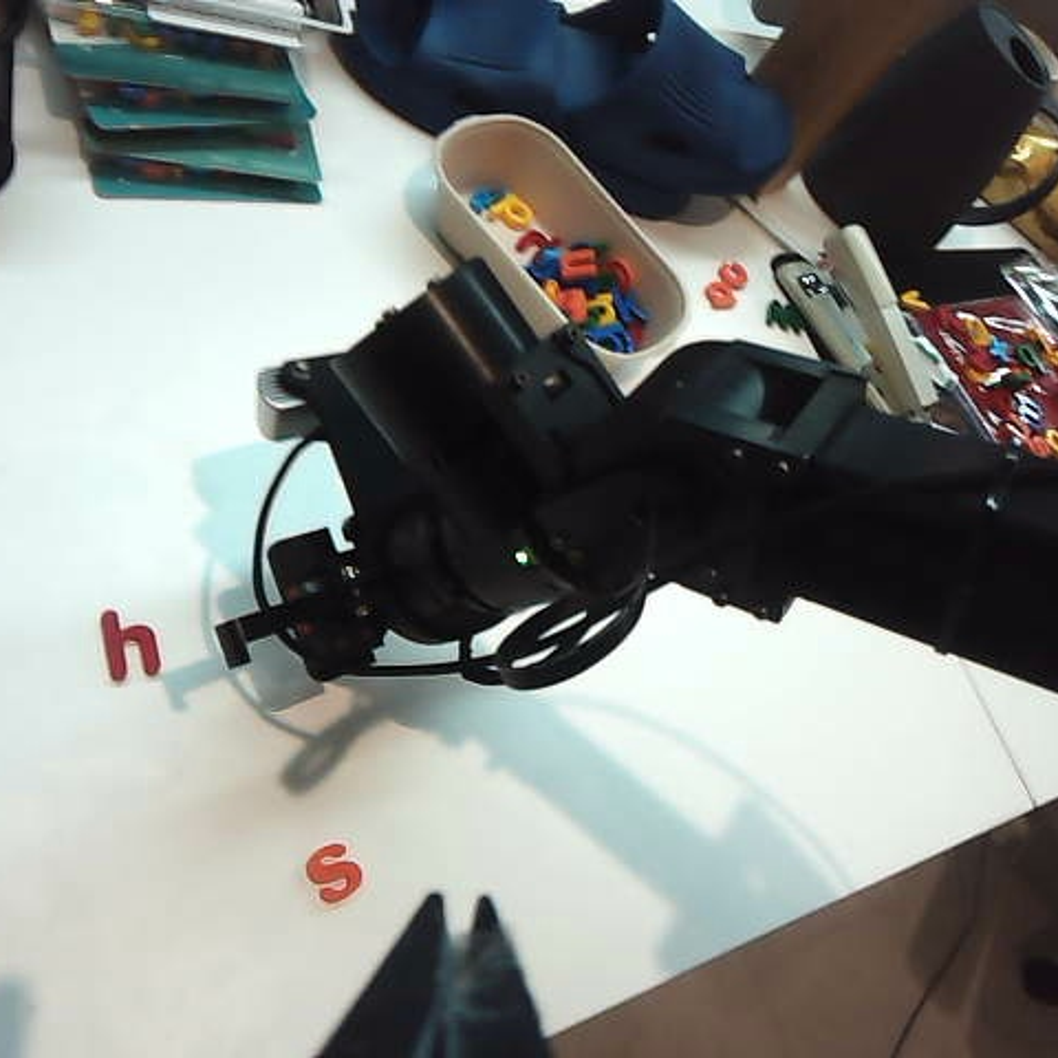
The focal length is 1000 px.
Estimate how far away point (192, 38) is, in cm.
56.4
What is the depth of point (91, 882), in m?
0.398
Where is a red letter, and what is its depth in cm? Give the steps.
Location: (338, 876)
Edges: (318, 848), (348, 895)
Apparent span = √((348 − 318)² + (895 − 848)²) = 56 px
Actual span ≈ 2.4 cm
Distance from the camera = focal length × actual span ÷ apparent span = 1000 × 2.4 ÷ 56 = 42.9 cm
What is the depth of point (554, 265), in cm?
65.7
